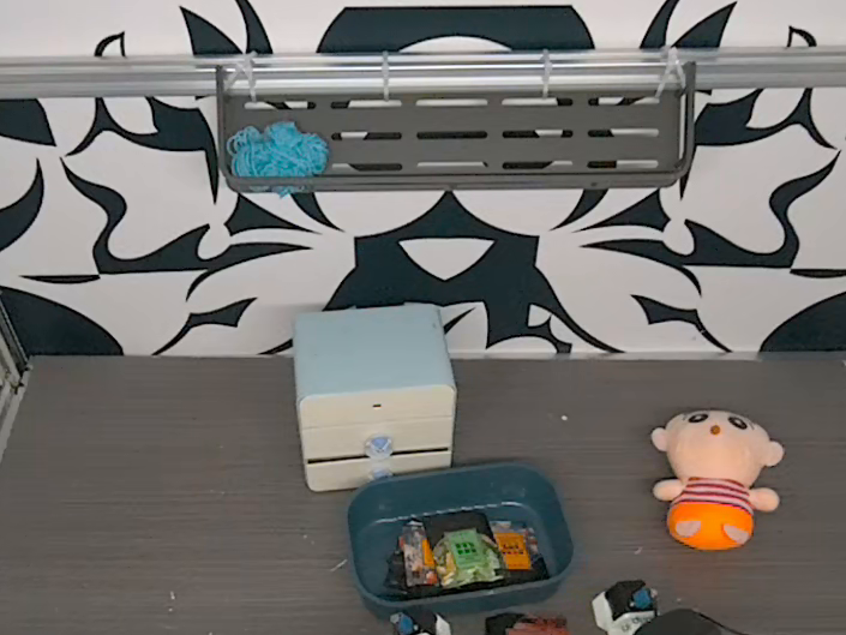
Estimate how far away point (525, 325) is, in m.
1.230
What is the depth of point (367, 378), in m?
0.988
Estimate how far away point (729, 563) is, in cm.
101.7
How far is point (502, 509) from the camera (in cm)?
106.1
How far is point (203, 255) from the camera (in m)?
1.139
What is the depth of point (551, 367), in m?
1.263
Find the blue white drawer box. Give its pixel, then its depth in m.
(377, 383), 0.985 m
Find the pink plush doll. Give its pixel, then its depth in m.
(715, 457), 1.026 m
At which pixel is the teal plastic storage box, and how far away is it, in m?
(490, 487), 1.061 m
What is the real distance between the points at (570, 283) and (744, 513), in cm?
36.8
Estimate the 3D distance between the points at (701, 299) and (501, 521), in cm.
42.5
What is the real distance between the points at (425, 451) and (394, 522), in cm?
9.0
